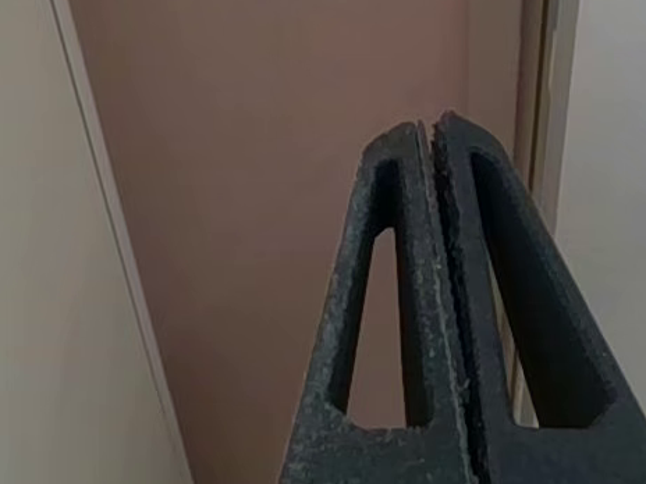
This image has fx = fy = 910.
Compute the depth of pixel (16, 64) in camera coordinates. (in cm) 44.4 centimetres
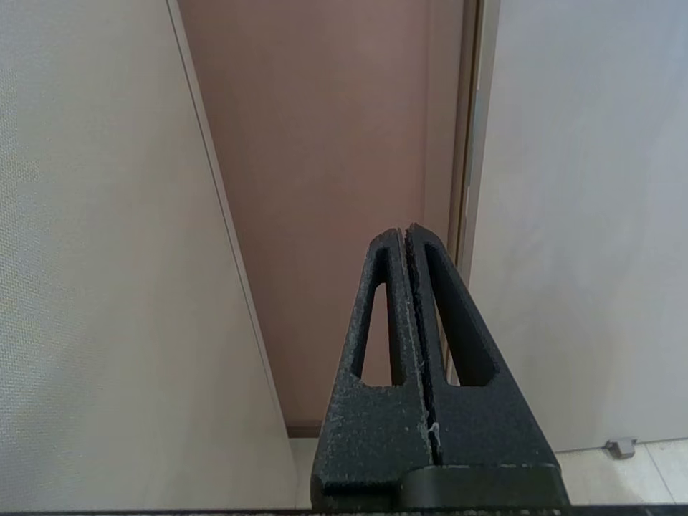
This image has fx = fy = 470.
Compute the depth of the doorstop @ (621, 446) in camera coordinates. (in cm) 82.2 centimetres
